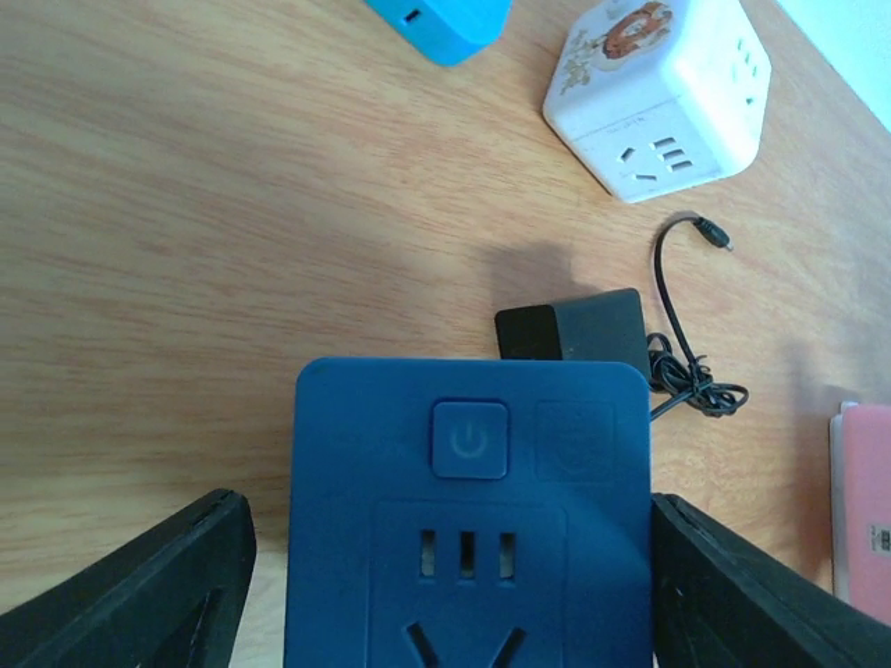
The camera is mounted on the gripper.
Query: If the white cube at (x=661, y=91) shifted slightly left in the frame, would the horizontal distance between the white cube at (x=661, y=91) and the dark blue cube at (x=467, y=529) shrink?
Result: yes
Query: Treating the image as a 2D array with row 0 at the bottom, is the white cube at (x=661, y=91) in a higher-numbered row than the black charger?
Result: yes
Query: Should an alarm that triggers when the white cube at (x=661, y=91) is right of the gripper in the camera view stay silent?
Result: no
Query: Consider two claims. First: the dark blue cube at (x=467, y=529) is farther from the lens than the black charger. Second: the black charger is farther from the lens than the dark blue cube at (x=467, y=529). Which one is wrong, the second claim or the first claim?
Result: the first claim
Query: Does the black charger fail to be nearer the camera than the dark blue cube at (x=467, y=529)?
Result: yes
